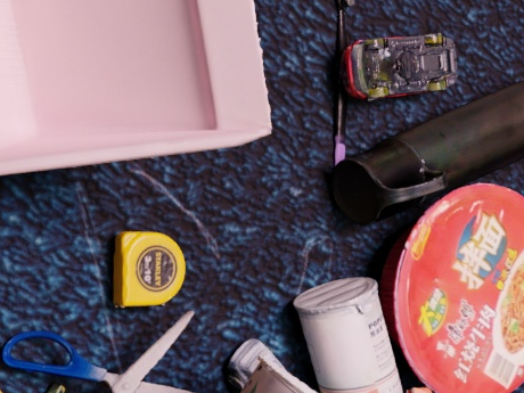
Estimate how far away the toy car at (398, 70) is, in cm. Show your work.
Endpoints: (341, 70), (457, 60)
Physical size ~ 10.0 cm
Size in the image = sqrt((457 - 341)**2 + (70 - 60)**2) = 116 px
Focal length ~ 1050 px
Distance from the camera = focal length * physical size / size in the image = 1050 * 10.0 / 116 = 90.5 cm
